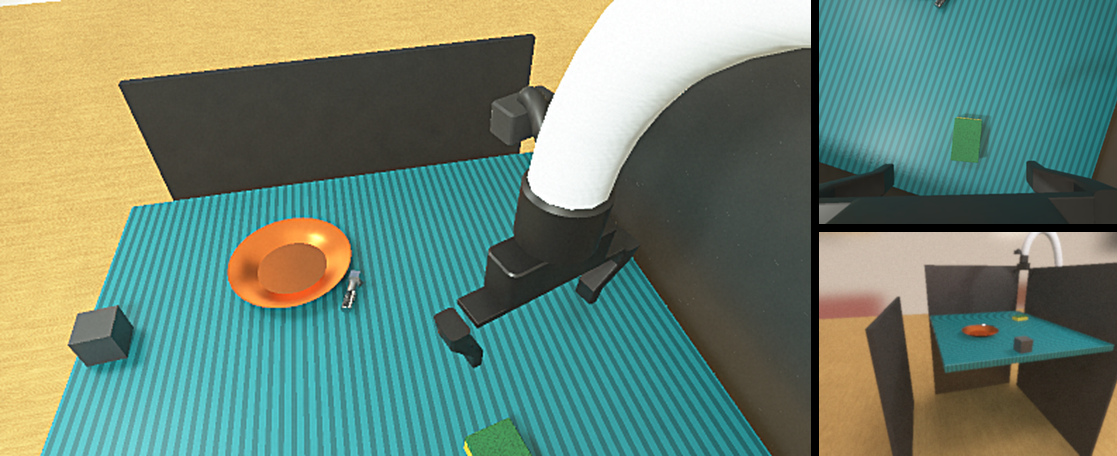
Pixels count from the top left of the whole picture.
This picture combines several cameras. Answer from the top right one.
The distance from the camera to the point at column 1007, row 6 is 401 mm.
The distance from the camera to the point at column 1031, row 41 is 400 mm.
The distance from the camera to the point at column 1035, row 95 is 401 mm.
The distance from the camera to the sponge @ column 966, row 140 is 379 mm.
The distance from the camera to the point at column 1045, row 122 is 401 mm.
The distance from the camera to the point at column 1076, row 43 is 396 mm.
